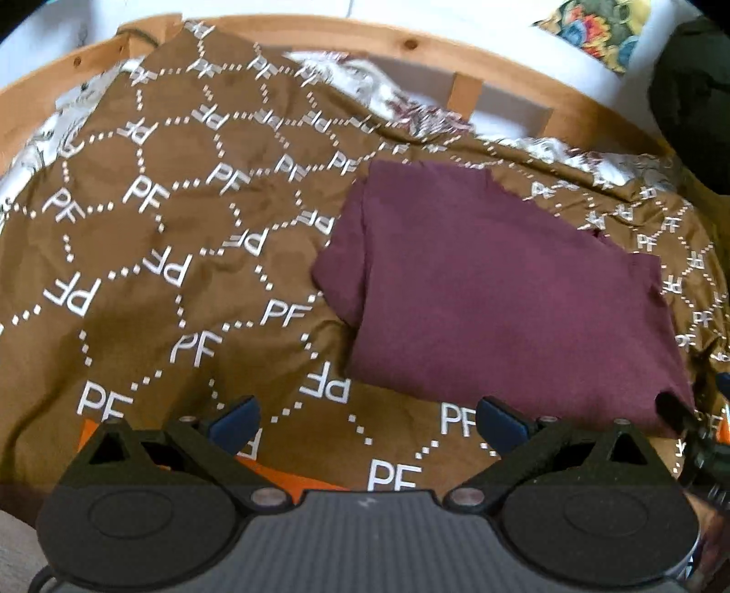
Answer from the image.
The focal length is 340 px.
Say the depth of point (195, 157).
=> 24.2 centimeters
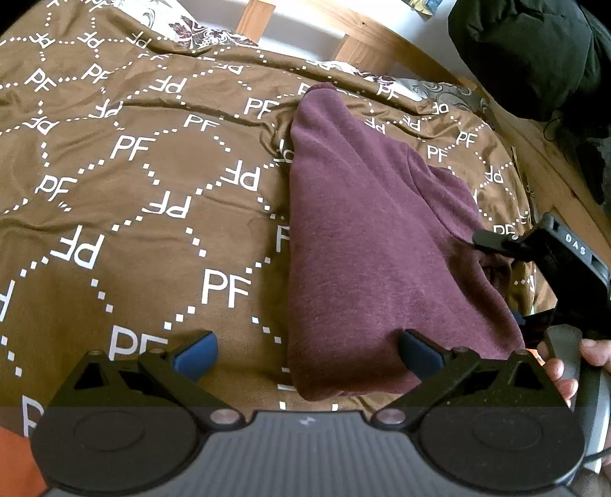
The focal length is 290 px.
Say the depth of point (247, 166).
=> 23.2 centimeters
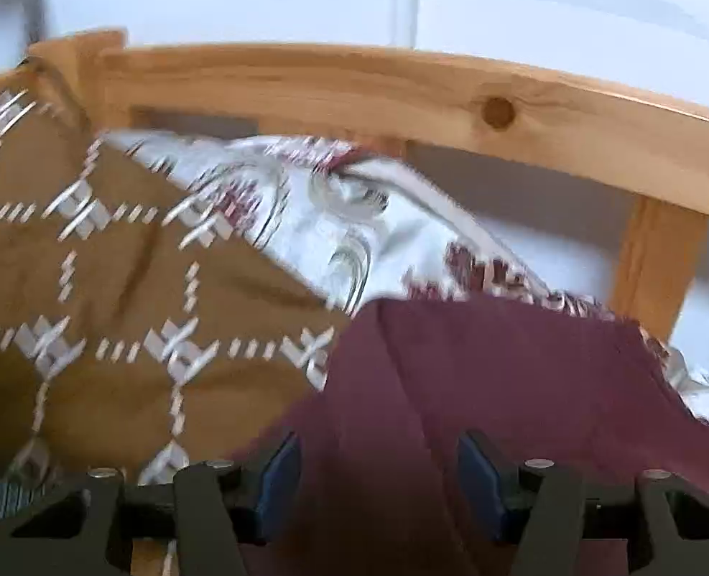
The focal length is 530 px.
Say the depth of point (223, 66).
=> 38.9 centimeters
